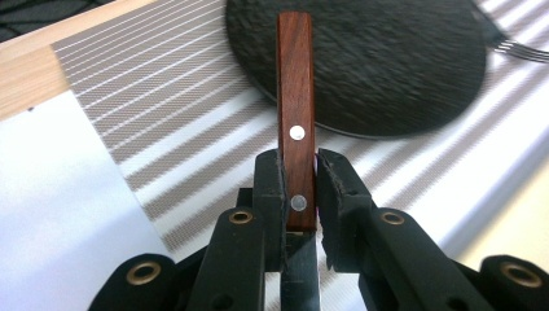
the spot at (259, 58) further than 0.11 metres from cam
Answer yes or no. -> yes
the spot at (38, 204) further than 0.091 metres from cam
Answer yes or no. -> yes
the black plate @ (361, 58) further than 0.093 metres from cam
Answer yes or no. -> yes
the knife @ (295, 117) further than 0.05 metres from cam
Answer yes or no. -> yes
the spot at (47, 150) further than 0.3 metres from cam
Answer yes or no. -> no
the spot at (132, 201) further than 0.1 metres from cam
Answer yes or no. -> yes
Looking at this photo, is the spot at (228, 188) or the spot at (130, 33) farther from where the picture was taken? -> the spot at (130, 33)
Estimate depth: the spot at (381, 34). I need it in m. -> roughly 0.234 metres
